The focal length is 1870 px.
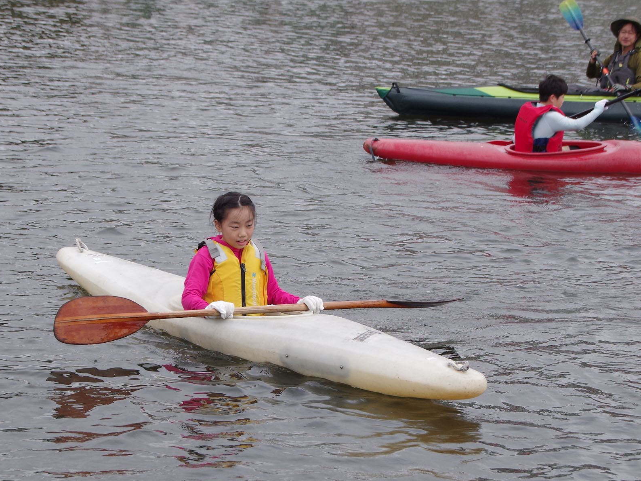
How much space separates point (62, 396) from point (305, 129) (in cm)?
1298

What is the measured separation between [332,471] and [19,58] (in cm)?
2036

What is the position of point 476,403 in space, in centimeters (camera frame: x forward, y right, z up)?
(1052, 88, -92)

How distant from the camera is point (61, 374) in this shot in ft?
36.0

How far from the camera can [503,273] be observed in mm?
14570

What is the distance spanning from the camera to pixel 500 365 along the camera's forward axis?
11.4 m

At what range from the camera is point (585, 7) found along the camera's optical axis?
45341 mm

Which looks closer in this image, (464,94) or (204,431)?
(204,431)

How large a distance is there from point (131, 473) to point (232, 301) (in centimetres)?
256

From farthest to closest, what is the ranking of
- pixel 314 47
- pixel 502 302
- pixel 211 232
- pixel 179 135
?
pixel 314 47 > pixel 179 135 > pixel 211 232 > pixel 502 302

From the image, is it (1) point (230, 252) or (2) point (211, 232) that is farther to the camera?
(2) point (211, 232)

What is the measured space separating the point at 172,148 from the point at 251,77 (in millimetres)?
7809

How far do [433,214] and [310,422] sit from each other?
762 cm

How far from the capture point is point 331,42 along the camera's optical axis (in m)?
34.6

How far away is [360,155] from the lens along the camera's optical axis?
21227mm

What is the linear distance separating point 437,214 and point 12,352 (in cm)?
669

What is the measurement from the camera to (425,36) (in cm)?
3653

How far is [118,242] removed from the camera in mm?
15229

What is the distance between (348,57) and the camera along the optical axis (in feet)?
106

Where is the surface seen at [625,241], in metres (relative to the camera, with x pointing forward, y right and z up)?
(16.15, 2.65, -0.01)

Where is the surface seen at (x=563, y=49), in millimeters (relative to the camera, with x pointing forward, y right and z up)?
(35035, 4559, 3586)

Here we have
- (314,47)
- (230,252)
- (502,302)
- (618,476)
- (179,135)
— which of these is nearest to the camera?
(618,476)
